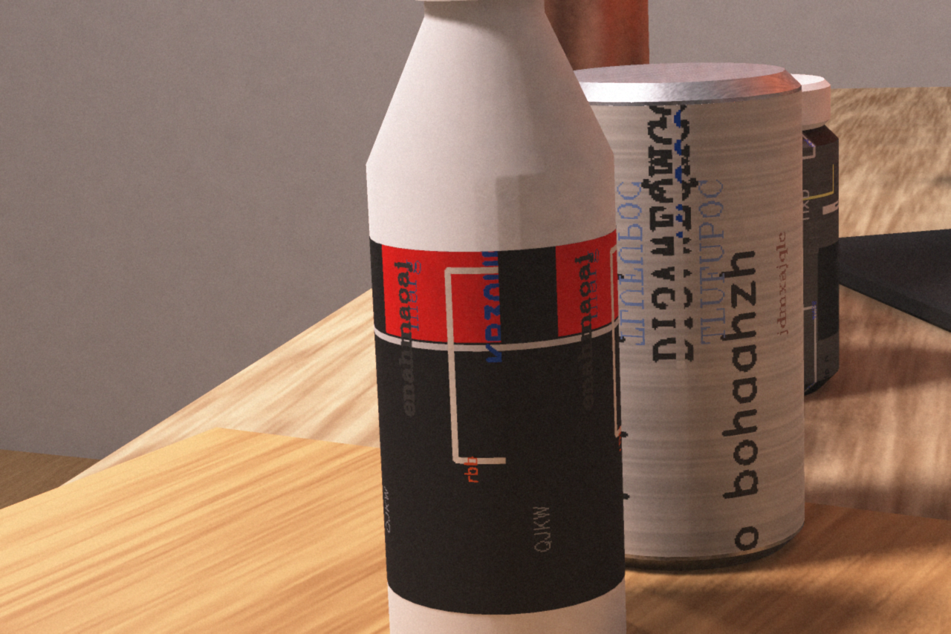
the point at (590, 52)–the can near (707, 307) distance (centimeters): 27.0
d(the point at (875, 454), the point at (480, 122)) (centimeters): 23.4
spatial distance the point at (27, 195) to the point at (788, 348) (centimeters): 345.3
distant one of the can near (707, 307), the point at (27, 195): point at (27, 195)
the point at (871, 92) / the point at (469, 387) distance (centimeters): 131.6
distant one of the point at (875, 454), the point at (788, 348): point at (875, 454)
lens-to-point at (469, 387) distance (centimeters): 41.8
